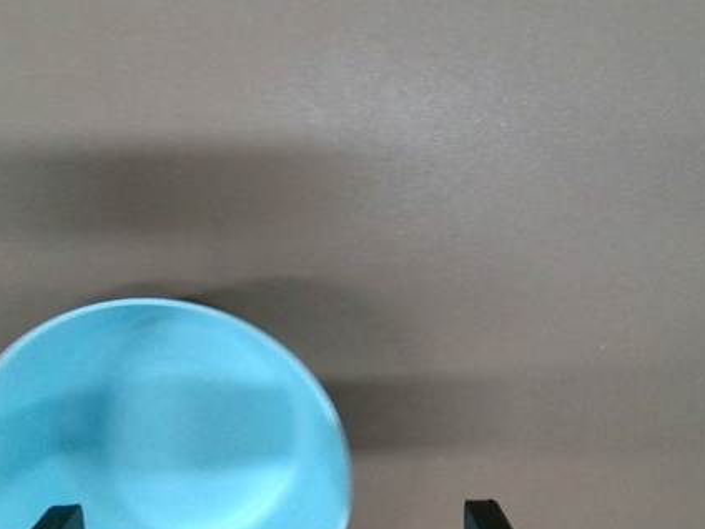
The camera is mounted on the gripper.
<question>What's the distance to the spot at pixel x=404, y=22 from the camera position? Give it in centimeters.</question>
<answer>21.9 centimeters</answer>
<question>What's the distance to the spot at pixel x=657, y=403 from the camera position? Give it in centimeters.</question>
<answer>24.7 centimeters</answer>
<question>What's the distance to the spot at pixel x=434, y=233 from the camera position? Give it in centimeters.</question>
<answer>23.1 centimeters</answer>
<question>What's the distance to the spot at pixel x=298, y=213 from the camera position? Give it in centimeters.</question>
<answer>22.6 centimeters</answer>
